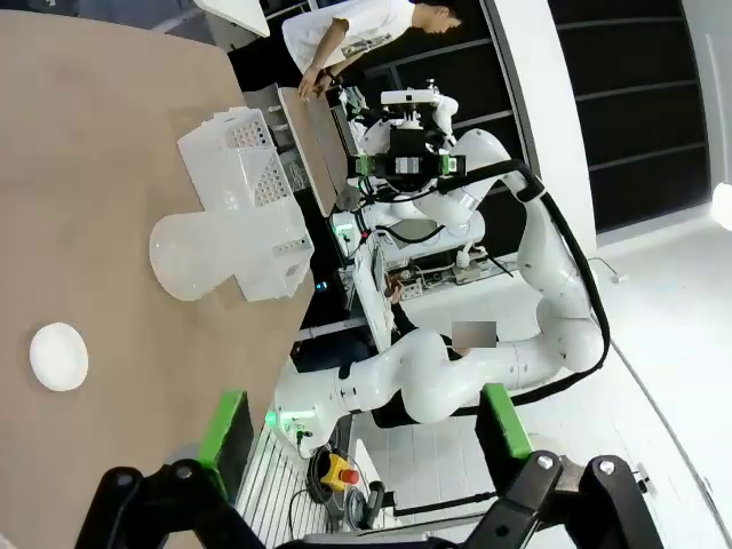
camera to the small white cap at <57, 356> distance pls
around 0.25 metres

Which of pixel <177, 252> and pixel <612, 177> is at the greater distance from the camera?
pixel <612, 177>

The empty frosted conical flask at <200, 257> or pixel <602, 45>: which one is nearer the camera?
the empty frosted conical flask at <200, 257>

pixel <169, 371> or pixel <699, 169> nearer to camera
pixel <169, 371>

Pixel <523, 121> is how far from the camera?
around 4.32 metres

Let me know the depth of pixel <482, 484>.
around 2.67 metres

